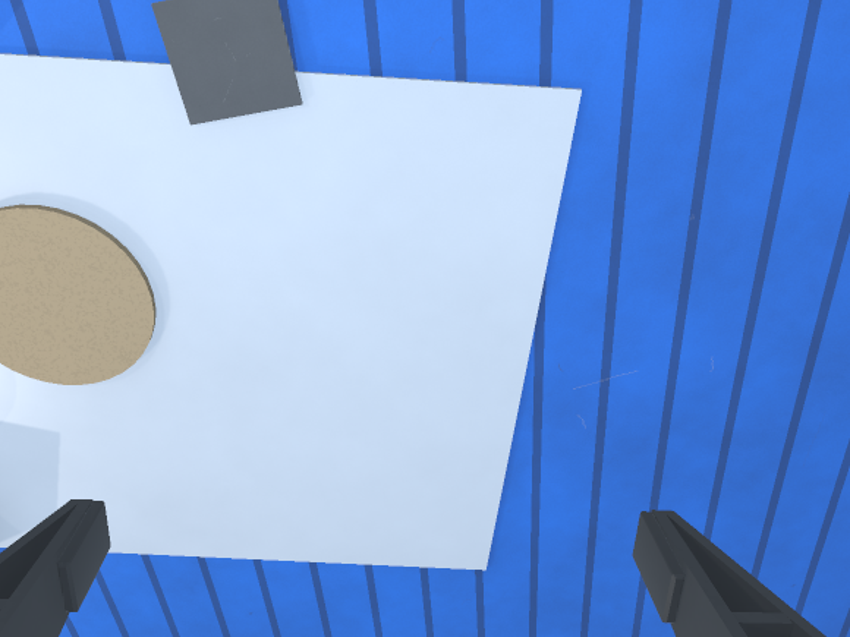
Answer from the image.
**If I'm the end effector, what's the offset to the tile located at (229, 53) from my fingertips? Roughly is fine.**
6 centimetres left, 6 centimetres up and 22 centimetres forward from the fingertips.

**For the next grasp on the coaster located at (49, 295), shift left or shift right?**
Confirmed: left.

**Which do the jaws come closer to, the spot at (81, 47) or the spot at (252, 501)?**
Pretty sure it's the spot at (81, 47).

